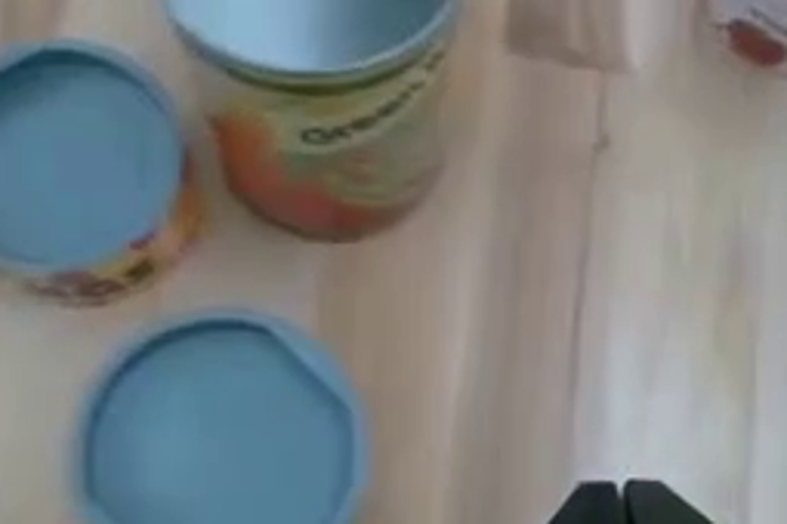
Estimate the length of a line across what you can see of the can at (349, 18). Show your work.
Actual size ≈ 5.6 cm
Endpoints: (171, 18), (452, 18)
Size in the image = 452 - 171 = 281 px
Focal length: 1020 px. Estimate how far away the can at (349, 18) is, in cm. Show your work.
Distance = focal length · actual size / size in the image = 1020 · 5.6 / 281 = 20.3 cm
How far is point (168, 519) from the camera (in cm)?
22.4
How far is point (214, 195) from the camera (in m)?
0.295
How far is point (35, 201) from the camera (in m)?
0.260
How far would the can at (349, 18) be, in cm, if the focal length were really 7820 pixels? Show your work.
Distance = focal length · actual size / size in the image = 7820 · 5.6 / 281 = 155.8 cm
